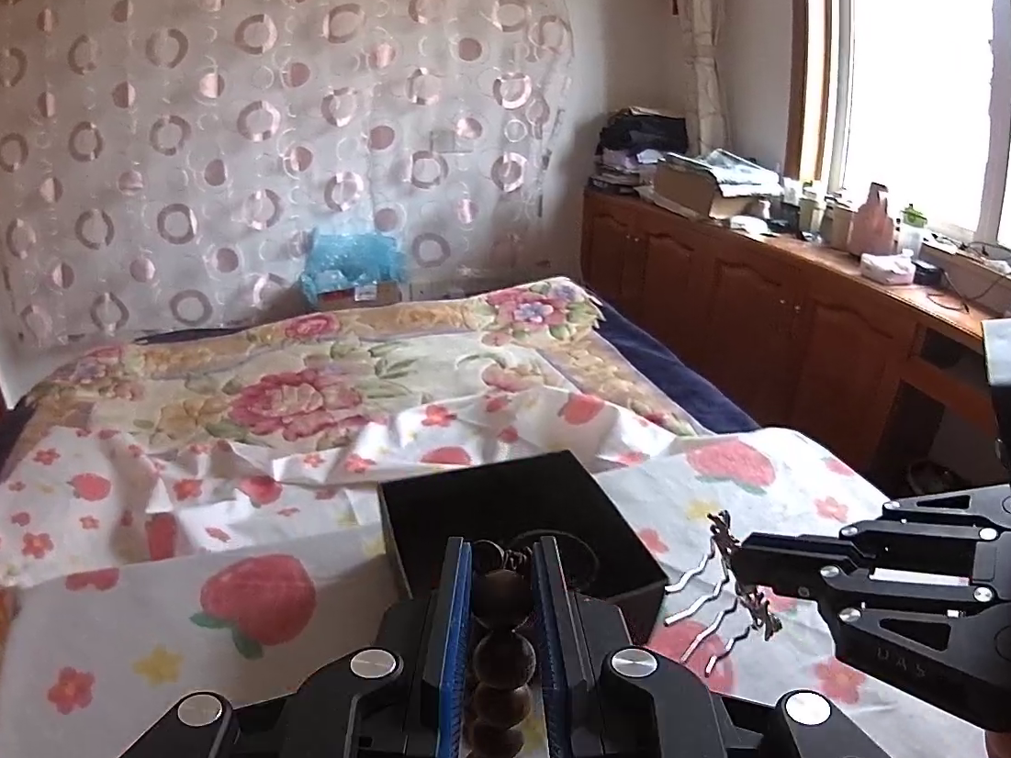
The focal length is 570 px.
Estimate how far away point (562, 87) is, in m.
1.956
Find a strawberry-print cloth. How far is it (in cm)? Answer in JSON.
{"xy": [284, 663], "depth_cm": 27.8}
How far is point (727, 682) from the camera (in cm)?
27.3
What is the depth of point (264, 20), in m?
1.448
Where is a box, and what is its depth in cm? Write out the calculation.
Location: (440, 507)
Edges: (379, 507), (644, 546)
Size in the image = √((644 − 379)² + (546 − 507)²) = 268 px
Real size ≈ 15.6 cm
Distance = focal length × real size / size in the image = 570 × 15.6 / 268 = 33.2 cm
